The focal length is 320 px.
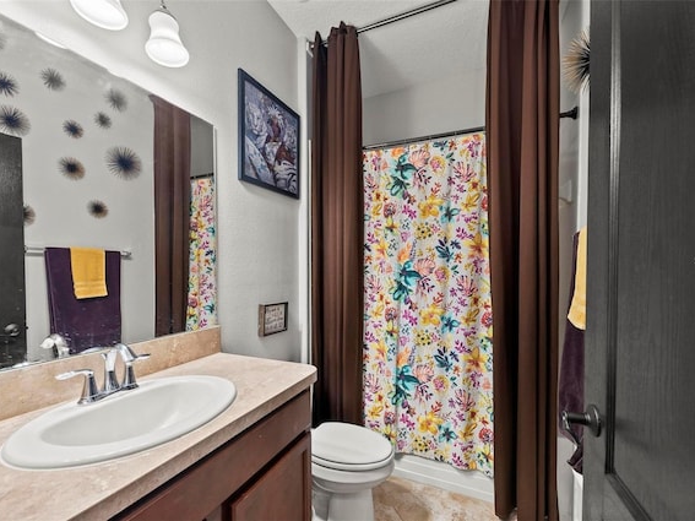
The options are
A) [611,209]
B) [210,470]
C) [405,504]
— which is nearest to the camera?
[611,209]

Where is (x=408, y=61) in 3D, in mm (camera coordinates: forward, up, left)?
(2059, 1258, -386)

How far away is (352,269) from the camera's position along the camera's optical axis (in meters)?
1.80

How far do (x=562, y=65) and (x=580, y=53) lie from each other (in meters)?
0.46

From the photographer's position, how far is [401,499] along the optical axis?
167 cm

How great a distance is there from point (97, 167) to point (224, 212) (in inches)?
19.4

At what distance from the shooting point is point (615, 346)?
535mm

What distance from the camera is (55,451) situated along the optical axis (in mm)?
584

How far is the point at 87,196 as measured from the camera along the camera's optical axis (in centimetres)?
94

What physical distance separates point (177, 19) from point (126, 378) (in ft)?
4.10

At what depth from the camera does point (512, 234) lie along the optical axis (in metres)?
1.52

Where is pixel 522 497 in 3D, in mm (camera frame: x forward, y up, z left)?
(1437, -1043, -772)

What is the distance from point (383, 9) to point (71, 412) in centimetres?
205

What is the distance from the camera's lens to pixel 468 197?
5.60ft

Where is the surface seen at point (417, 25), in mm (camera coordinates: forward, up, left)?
(1753, 1269, -375)

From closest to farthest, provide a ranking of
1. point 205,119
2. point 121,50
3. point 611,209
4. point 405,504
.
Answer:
point 611,209 → point 121,50 → point 205,119 → point 405,504

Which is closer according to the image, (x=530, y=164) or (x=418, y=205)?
(x=530, y=164)

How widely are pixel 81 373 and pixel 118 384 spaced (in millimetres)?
118

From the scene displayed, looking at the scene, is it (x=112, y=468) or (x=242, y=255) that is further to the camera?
(x=242, y=255)

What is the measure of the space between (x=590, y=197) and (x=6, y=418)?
137 cm

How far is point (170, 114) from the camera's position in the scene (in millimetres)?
1176

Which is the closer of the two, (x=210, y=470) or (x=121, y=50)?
(x=210, y=470)

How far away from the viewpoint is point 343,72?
1839mm
